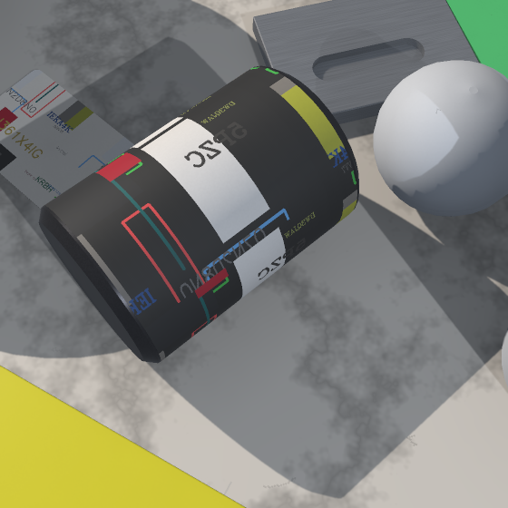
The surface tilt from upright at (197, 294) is 26 deg.
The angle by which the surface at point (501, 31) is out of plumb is 90 deg.
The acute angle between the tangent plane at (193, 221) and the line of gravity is 65 deg.
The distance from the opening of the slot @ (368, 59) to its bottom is 5 mm.
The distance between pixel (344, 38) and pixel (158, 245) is 178 mm.
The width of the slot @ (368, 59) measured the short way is 16 mm.
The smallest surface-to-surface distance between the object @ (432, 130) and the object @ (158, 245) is 18 mm.
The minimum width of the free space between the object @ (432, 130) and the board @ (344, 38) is 16 mm.
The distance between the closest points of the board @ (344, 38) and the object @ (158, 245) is 16 mm.
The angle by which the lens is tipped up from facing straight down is 25 deg.
